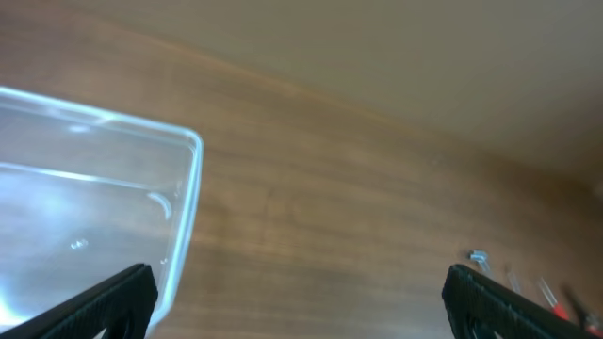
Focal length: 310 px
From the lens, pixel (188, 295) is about 30.7 centimeters away.
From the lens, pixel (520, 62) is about 59.8 centimeters away.
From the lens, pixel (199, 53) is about 57.0 centimeters away.
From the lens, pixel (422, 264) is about 44.8 centimeters away.
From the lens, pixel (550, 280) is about 53.5 centimeters away.
